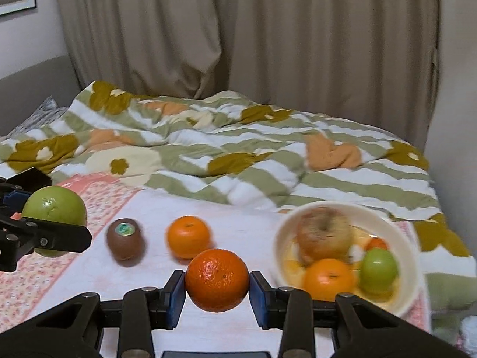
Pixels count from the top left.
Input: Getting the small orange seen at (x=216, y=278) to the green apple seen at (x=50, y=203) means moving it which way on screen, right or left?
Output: Left.
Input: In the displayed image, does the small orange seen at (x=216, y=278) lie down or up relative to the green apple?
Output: Down.
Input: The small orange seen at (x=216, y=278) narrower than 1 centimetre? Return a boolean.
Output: False
